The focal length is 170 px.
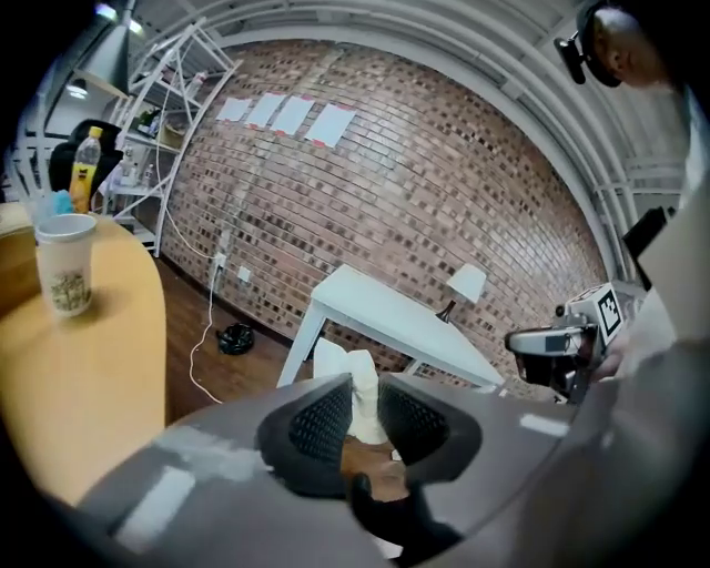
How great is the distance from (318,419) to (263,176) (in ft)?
4.234

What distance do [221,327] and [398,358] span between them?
1299 millimetres

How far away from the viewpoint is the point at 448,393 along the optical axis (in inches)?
2.62

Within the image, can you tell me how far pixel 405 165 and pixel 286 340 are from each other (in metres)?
1.415

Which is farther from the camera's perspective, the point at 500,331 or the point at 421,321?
the point at 500,331

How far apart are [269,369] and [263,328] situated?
0.337m

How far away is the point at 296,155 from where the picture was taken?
2.759 feet

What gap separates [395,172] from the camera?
2.803 ft

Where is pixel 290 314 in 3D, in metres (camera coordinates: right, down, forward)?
(-0.494, 0.171, 1.111)

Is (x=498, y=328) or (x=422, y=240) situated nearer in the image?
(x=422, y=240)

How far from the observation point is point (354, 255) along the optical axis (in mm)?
993

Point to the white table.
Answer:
(388,316)

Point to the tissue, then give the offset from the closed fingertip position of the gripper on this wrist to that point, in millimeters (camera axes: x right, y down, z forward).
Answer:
(341,367), offset (-24, 9, 17)

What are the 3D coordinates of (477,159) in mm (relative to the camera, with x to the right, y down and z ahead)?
(754, -850, 789)

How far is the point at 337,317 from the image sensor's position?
47.1 cm

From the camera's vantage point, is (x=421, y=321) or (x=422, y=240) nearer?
(x=421, y=321)

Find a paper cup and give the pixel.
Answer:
(66, 279)

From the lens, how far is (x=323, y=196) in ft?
2.980

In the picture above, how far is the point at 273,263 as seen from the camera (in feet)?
3.351

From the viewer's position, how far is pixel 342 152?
0.832m
